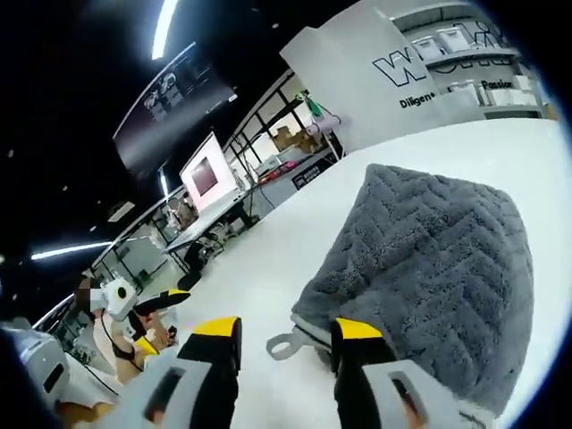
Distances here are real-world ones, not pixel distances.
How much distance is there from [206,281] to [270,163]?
103.81 inches

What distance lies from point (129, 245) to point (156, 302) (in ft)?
16.410

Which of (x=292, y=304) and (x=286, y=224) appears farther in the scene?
(x=286, y=224)

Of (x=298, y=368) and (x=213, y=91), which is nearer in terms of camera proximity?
(x=298, y=368)

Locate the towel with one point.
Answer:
[439, 277]

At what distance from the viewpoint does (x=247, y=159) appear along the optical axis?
5.376 metres

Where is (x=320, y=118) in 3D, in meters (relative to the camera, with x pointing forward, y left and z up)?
(2.068, -0.418, 1.406)

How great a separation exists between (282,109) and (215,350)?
4.414m

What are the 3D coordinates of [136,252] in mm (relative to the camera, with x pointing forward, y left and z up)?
(3652, 3883, -605)

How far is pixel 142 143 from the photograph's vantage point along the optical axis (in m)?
0.543

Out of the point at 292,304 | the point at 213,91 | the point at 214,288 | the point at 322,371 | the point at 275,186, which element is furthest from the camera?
the point at 275,186

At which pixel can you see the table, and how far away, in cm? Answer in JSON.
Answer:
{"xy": [268, 259], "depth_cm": 39.5}

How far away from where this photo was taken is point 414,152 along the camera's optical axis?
0.486 m

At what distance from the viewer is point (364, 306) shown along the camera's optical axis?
11.4 cm

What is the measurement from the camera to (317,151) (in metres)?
2.541

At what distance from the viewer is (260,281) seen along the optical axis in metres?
0.333

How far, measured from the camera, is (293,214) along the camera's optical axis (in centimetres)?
57.3

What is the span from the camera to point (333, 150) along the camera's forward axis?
7.771ft

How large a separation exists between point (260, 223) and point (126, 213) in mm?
4930
